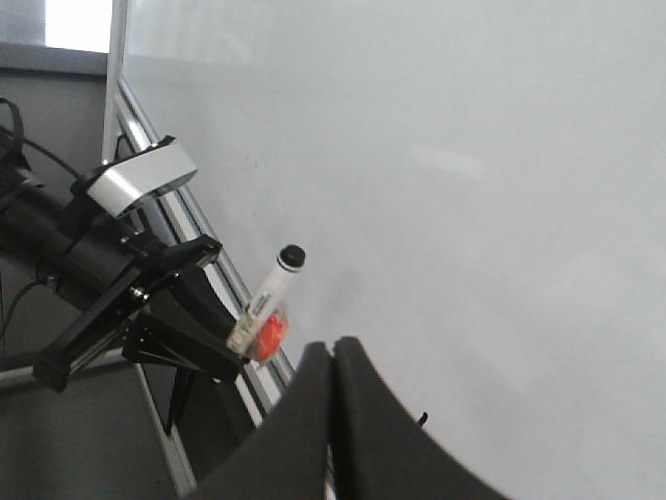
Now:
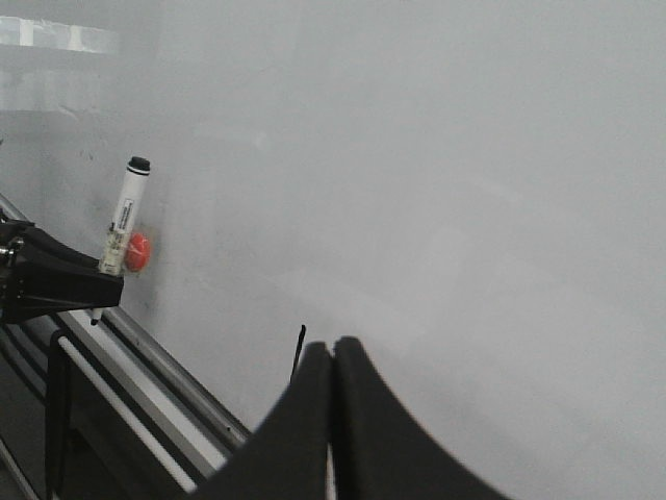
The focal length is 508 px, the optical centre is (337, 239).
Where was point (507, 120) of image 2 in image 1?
out of view
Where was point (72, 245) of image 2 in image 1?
[225, 233]
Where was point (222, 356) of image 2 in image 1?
hidden
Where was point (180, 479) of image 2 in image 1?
hidden
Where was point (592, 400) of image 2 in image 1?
out of view
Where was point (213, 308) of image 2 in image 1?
hidden
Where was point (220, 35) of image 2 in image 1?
[406, 103]
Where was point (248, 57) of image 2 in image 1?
[431, 136]
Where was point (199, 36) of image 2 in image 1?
[383, 95]
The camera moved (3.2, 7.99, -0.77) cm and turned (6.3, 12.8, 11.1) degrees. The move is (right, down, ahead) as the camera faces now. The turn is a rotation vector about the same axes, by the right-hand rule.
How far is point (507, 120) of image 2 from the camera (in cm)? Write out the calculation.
Match in image 1: out of view, so can't triangulate
Depth by eye ≈ 21.5 cm
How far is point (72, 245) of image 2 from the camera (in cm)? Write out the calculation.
Match in image 1: (225, 233)
Lens distortion: small
With the camera's turn undone = (225, 233) rotated by (-6.3, -12.8, -11.1) degrees = (104, 326)
Shift in y = 326 − 245 = 81 px
Pixels from centre = 326 − 239 = 87 px
Depth = (focal length × move down − pixels from centre × move ahead) ÷ shift = (508 × 7.99 − 87 × (-0.77)) ÷ 81 = (4058.92 − (-66.99)) ÷ 81 = 4125.91 ÷ 81 = 50.9 cm
